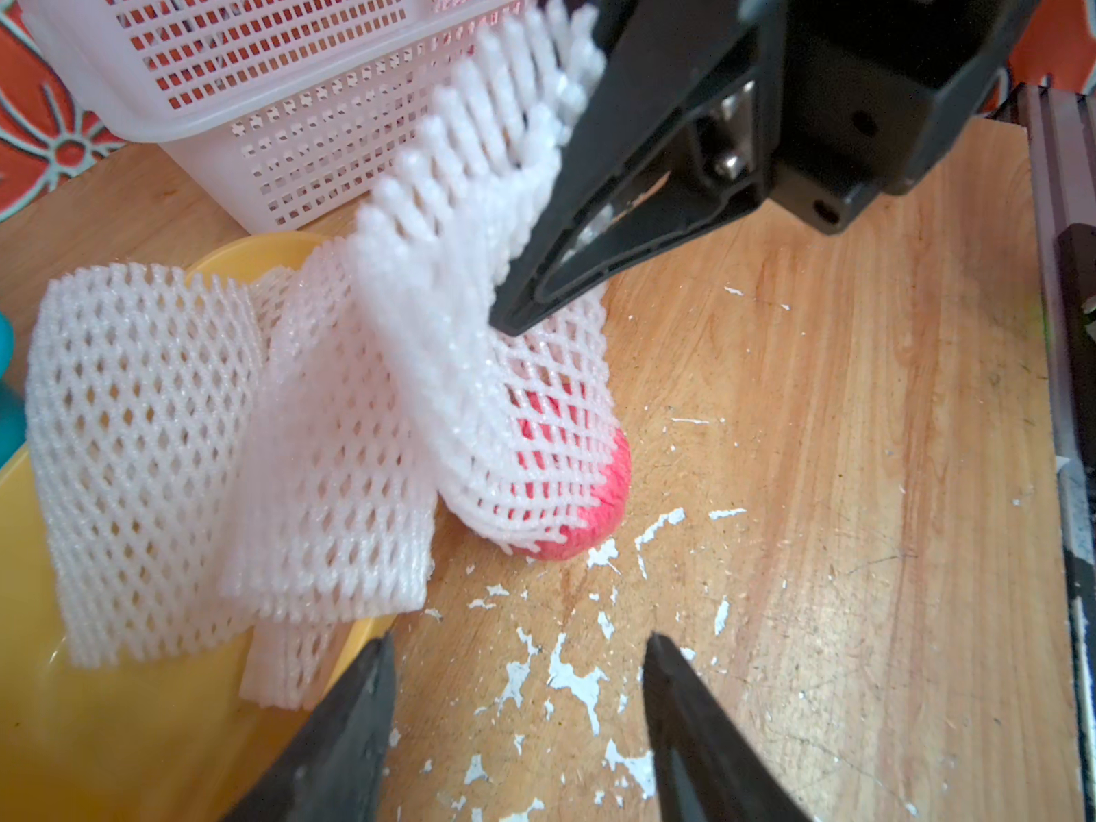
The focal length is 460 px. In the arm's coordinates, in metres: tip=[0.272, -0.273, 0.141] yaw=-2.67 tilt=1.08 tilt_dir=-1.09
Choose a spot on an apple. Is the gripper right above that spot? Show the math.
Apple: pixel (586, 526)
Where the gripper would land: (528, 701)
Error right in the image: about 0.024 m
Error up in the image: about 0.049 m
Image right, in the arm's axes = (cos(yaw), sin(yaw)) = (cos(-2.67), sin(-2.67)) = (-0.891, -0.454)
Image up, in the arm's axes = (-sin(yaw), cos(yaw)) = (0.454, -0.891)
Move = error right * image right + error up * image up = 0.024 * (-0.891, -0.454) + 0.049 * (0.454, -0.891) = (0.001, -0.055) m
Target = tip + move = (0.272, -0.273) + (0.001, -0.055) = (0.273, -0.328) m
Length of the move = sqrt(0.001^2 + (-0.055)^2) = 0.055 m
Lined up (within 0.02 m)? 0.055 >= 0.02, so no
